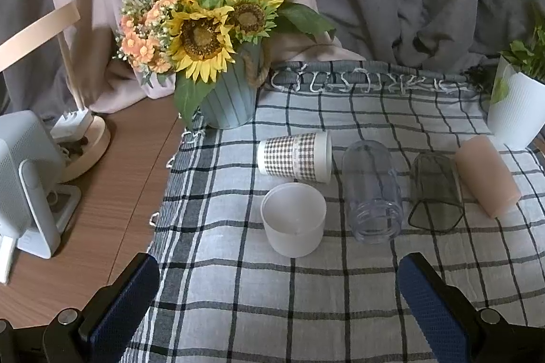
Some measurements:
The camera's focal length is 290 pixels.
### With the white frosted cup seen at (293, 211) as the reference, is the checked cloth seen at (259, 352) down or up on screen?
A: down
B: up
A

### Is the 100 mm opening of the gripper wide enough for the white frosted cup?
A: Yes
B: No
A

